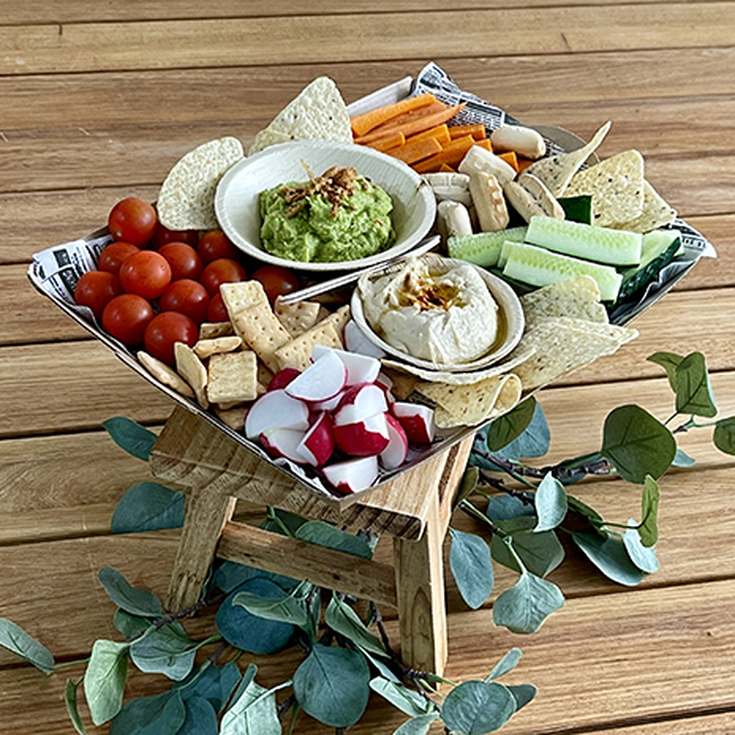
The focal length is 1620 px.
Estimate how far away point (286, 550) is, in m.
0.890
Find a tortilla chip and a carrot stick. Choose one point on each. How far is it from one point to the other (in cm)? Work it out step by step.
Tortilla chip: pixel (309, 117), depth ≈ 95.9 cm
Carrot stick: pixel (388, 113), depth ≈ 100.5 cm
Gap in the image plane ≈ 4.8 cm
Depth gap = 100.5 − 95.9 = 4.6 cm
Total distance = √(gap in the image plane² + depth gap²) = √(4.8² + 4.6²) = 6.6 cm
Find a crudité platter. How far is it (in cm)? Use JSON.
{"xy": [389, 305], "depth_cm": 85.4}
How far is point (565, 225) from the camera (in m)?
0.908
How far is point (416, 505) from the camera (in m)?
0.802
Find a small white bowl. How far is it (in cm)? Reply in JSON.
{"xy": [320, 160], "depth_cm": 94.9}
